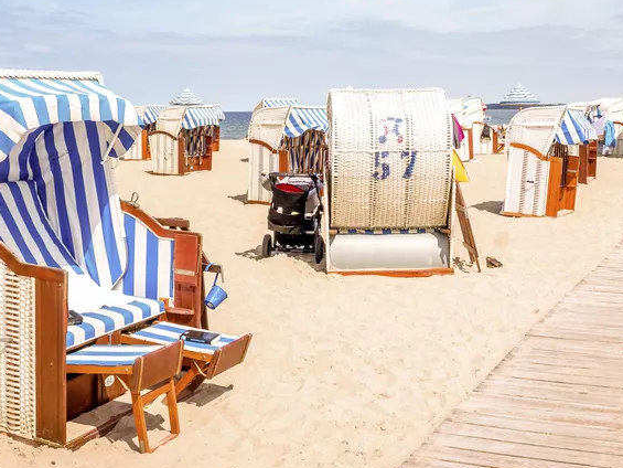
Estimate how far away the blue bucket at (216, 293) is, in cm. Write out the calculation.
Edge pixels: (222, 287), (204, 305)
Actual size: about 24.9 cm
Apparent size = sqrt((222 - 204)^2 + (305 - 287)^2) = 25 px
Focal length: about 750 px
Depth = focal length * actual size / apparent size = 750 * 24.9 / 25 = 747.0 cm
